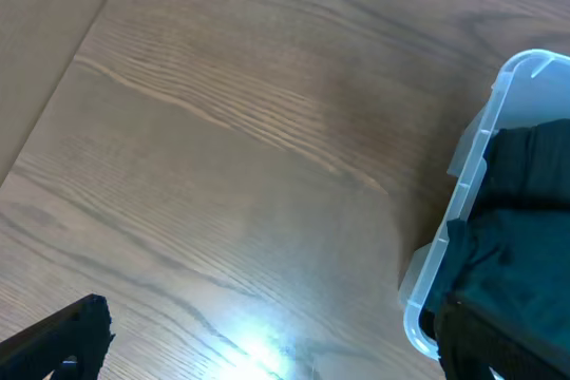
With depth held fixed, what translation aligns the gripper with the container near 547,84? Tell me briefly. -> 0.269 meters right and 0.021 meters up, roughly.
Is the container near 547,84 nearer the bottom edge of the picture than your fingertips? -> No.
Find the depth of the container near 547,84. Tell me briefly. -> Roughly 0.322 meters from the viewpoint.
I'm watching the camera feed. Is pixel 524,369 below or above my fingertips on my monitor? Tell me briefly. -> Pixel 524,369 appears below the fingertips in the image.
